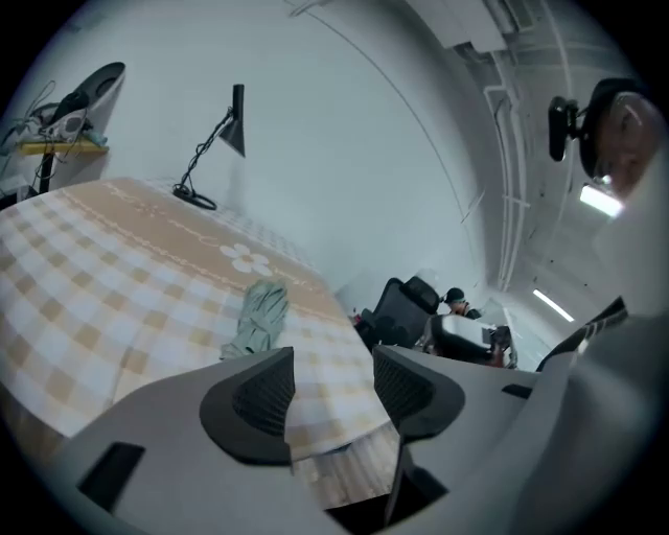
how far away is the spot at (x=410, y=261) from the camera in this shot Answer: roughly 61.9in
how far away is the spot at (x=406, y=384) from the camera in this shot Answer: roughly 2.9in
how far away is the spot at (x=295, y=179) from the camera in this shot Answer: roughly 34.1in
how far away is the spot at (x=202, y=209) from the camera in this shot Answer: roughly 20.2in
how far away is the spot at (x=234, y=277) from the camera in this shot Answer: roughly 13.8in
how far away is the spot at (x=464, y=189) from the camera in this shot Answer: roughly 53.5in
